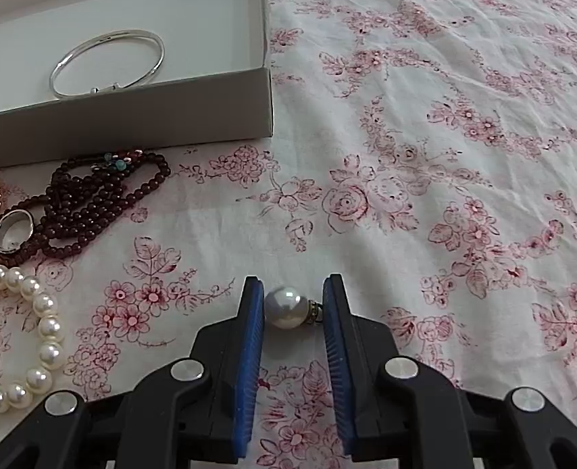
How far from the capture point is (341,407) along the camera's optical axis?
7.5 cm

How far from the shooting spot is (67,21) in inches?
9.59

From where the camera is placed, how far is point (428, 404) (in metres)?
0.067

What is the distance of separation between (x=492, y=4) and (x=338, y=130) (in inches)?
7.72

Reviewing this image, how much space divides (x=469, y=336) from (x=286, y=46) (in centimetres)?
17.1

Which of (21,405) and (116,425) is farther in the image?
(21,405)

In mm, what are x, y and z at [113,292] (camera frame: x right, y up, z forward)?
(-60, -21, 134)

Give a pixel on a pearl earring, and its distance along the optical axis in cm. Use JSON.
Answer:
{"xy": [286, 307], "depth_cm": 12.3}

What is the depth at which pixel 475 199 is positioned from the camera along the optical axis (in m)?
0.150

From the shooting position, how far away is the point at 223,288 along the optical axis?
0.135 meters

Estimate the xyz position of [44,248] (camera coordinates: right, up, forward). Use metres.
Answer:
(-0.093, -0.008, 0.141)

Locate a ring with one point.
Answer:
(15,231)

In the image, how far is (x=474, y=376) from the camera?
114mm

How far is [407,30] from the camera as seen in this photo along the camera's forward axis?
22.1 centimetres

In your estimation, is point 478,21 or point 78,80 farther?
point 478,21

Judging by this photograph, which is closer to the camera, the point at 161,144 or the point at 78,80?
the point at 161,144

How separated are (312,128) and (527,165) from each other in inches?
3.82

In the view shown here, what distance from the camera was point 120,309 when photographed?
0.131 m

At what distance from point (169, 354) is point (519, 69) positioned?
0.228 metres
